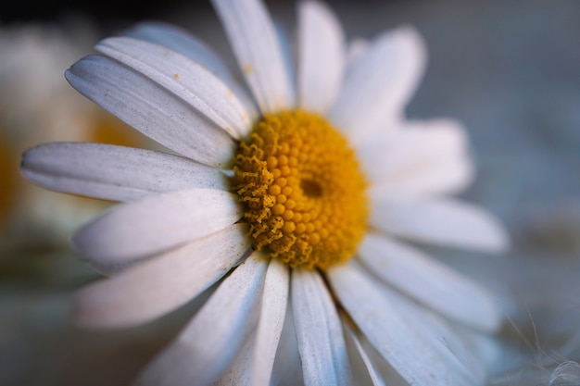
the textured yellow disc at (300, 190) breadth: 16 millimeters
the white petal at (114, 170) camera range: 75 millimeters
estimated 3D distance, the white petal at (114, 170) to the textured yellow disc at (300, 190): 19 millimeters
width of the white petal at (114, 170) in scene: 5 millimeters
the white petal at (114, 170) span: 17 millimeters
